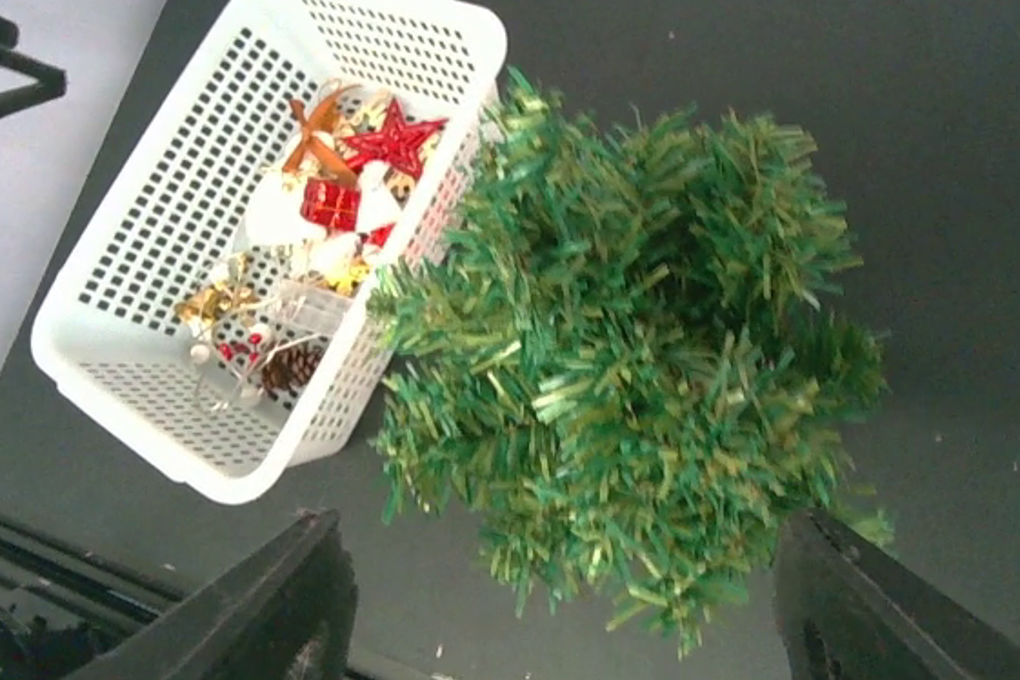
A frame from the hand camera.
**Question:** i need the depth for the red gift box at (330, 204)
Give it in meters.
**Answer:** 0.53

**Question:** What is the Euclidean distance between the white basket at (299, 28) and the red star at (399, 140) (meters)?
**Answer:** 0.13

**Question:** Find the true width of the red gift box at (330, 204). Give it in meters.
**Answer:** 0.04

